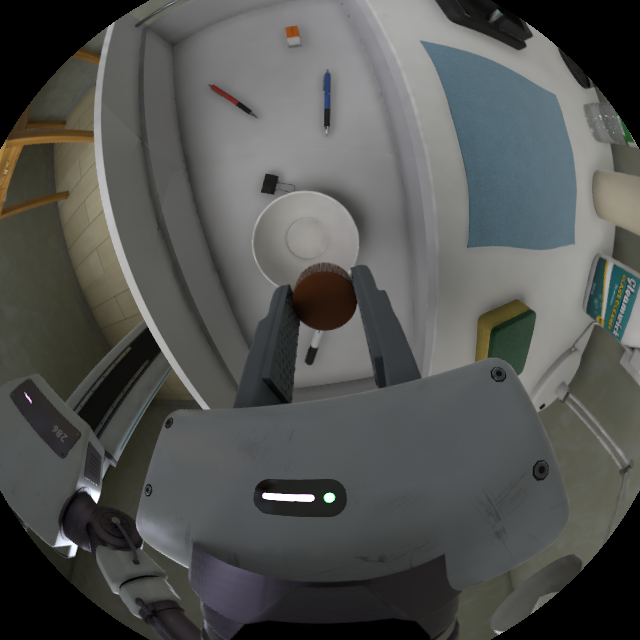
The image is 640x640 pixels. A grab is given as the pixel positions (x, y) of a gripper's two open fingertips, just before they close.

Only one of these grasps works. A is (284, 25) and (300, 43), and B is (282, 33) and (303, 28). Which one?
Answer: B

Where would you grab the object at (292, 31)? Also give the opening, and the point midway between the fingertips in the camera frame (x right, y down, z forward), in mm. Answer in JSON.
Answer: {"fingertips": [[281, 38], [305, 35]], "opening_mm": 43, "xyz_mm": [-46, -495, 136]}

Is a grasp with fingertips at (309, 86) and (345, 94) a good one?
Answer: Yes

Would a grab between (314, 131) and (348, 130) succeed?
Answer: No

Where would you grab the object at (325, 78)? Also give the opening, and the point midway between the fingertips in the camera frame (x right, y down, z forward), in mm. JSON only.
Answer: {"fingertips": [[317, 100], [338, 101]], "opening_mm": 33, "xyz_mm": [12, -346, 221]}

